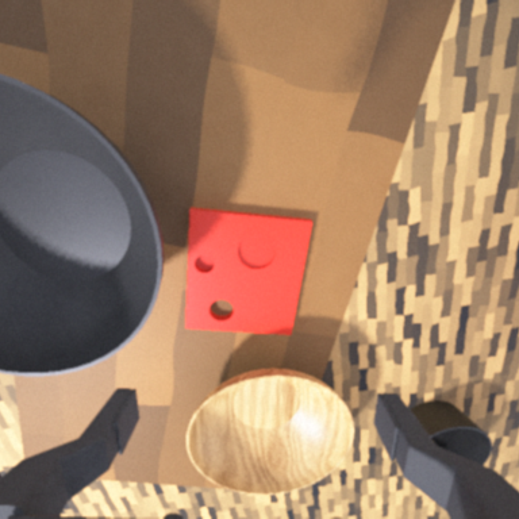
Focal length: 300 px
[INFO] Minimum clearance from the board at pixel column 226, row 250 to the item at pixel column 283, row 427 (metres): 0.029 metres
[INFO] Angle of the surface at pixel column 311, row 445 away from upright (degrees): 48 deg
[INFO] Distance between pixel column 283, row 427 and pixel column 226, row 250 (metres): 0.211 metres
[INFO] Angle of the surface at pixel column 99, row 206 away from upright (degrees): 90 deg
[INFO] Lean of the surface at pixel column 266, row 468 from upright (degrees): 42 deg
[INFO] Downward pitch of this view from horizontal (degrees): 68 deg
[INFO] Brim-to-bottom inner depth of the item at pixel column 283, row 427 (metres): 0.041 metres
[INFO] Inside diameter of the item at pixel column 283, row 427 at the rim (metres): 0.148 metres
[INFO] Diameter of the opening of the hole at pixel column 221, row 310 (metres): 0.022 metres
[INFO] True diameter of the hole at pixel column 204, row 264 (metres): 0.016 metres
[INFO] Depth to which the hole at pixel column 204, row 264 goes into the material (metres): 0.007 metres
